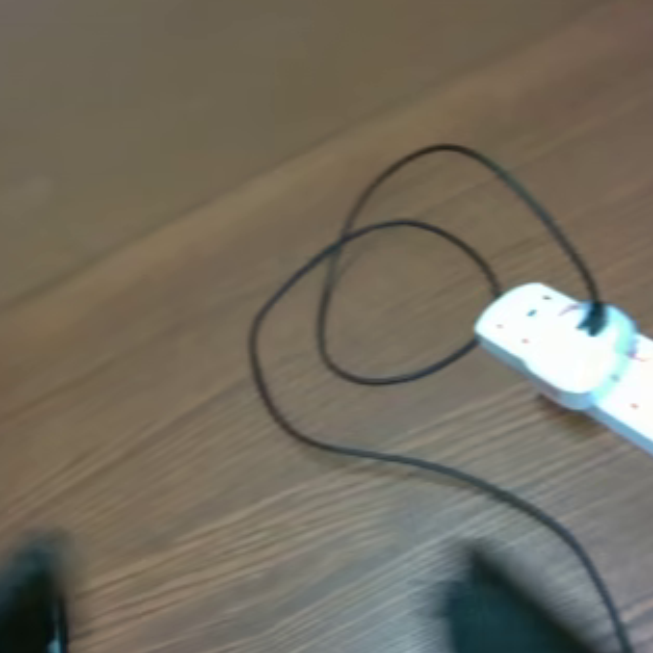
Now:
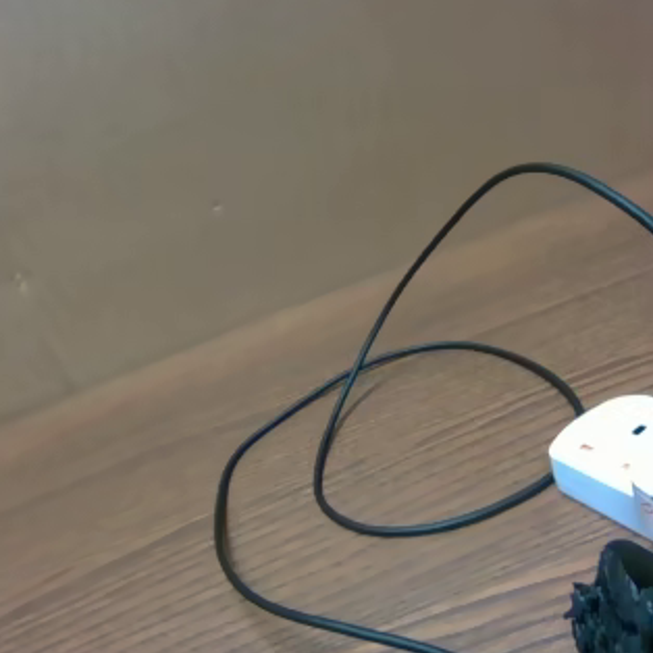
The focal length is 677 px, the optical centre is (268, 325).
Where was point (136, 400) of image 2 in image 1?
[153, 272]
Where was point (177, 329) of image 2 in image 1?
[171, 204]
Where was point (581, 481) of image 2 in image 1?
[495, 347]
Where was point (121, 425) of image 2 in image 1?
[149, 297]
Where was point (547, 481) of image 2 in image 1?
[475, 342]
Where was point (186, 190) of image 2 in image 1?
[168, 91]
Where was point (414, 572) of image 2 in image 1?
[396, 408]
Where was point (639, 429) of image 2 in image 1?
[532, 312]
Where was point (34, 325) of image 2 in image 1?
[50, 217]
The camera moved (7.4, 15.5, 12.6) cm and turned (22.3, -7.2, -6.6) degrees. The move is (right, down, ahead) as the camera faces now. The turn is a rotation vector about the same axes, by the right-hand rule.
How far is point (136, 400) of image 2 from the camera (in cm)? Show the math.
Same point in image 1: (153, 272)
Lens distortion: small
With the camera's turn undone = (153, 272) rotated by (-22.3, 7.2, 6.6) degrees = (228, 533)
Parallax in y = 533 - 400 = 133 px
Pixels from centre = 533 - 325 = 208 px
Depth = (focal length · move down - pixels from centre · move ahead) / parallax = (677 · 15.5 - 208 · 12.6) / 133 = (10493.5 - 2620.8) / 133 = 7872.7 / 133 = 59.2 cm
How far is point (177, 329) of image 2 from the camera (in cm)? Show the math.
Same point in image 1: (171, 204)
Lens distortion: small
With the camera's turn undone = (171, 204) rotated by (-22.3, 7.2, 6.6) degrees = (256, 465)
Parallax in y = 465 - 329 = 136 px
Pixels from centre = 465 - 325 = 140 px
Depth = (focal length · move down - pixels from centre · move ahead) / parallax = (677 · 15.5 - 140 · 12.6) / 136 = (10493.5 - 1764) / 136 = 8729.5 / 136 = 64.2 cm
